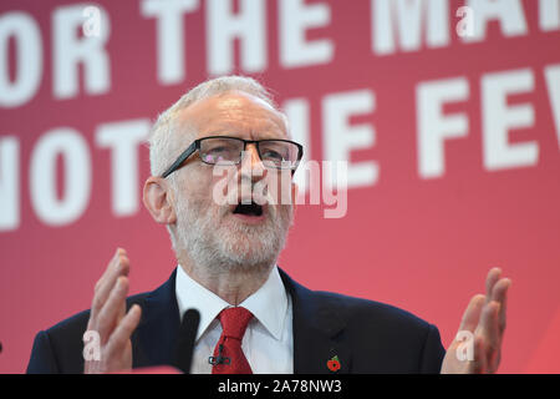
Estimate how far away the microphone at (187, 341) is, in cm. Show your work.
Edge pixels: (193, 308), (181, 371)
Actual size parallel to the image plane ~ 7.5 cm
Size in the image = sqrt((193 - 181)**2 + (371 - 308)**2) = 64 px
Focal length ~ 3930 px
Distance = focal length * actual size / size in the image = 3930 * 7.5 / 64 = 460.5 cm
